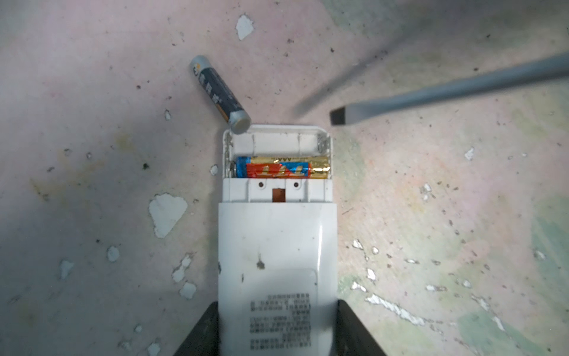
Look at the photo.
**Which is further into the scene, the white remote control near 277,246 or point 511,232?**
point 511,232

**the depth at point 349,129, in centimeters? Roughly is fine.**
11

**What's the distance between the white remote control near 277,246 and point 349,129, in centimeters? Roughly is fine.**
7

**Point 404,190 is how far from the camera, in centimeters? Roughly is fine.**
11

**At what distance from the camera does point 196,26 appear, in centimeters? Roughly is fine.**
11

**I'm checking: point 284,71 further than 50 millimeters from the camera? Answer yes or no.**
yes

